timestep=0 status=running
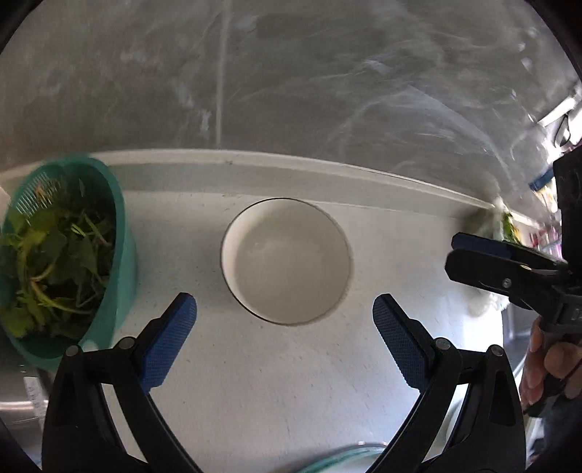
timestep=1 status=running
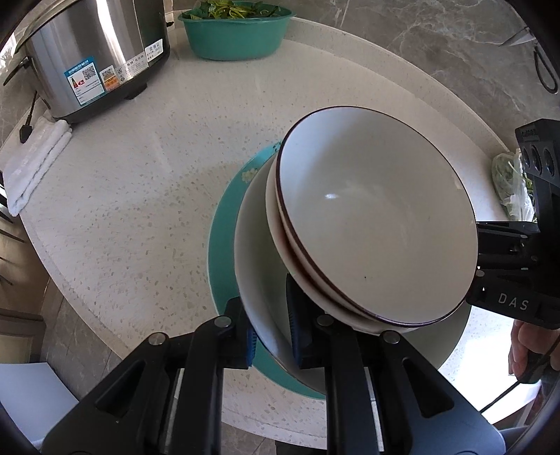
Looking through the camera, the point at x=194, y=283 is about 16.3 centimetres away.
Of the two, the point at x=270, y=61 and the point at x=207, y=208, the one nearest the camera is the point at x=207, y=208.
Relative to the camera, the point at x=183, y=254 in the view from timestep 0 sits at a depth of 20.7 centimetres.
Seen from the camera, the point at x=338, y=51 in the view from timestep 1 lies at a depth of 37.8 centimetres.
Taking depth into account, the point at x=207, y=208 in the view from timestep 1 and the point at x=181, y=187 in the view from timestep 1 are 3.8 centimetres apart.
